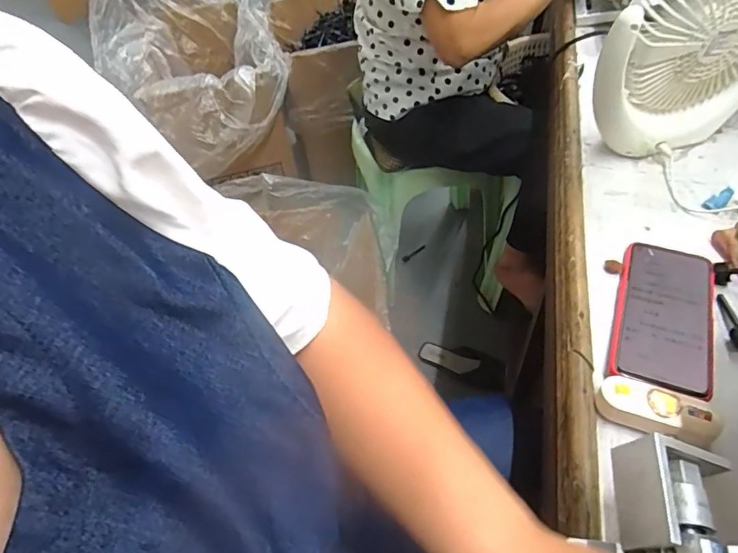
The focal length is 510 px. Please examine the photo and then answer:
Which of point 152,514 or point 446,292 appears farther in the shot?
point 446,292

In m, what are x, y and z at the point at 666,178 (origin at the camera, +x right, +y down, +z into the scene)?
(0.336, -0.110, 0.560)

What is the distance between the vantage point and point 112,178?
21.5 centimetres

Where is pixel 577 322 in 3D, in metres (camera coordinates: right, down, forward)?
(0.187, 0.041, 0.443)

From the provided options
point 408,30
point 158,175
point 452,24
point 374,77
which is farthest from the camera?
point 374,77

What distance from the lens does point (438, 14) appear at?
0.720 m

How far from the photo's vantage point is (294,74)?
137.2 centimetres

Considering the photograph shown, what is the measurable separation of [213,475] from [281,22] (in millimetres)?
1602

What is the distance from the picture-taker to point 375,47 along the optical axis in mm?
898

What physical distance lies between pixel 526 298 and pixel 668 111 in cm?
57.0

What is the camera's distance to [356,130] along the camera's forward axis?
1133mm

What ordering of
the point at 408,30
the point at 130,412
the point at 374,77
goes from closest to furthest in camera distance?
the point at 130,412 < the point at 408,30 < the point at 374,77

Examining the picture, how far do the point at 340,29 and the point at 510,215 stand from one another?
74.1 centimetres

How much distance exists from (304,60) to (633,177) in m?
1.016

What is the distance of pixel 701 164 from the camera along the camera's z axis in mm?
567

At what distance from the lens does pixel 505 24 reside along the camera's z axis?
2.451 feet

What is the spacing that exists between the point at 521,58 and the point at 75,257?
1100 millimetres

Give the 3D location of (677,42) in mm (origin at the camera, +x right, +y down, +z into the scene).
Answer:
(294, -222, 478)

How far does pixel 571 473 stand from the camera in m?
0.362

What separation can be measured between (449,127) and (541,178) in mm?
188

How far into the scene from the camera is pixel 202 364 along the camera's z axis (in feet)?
0.783

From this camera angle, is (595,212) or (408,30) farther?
(408,30)

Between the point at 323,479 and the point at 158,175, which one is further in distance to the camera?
the point at 323,479
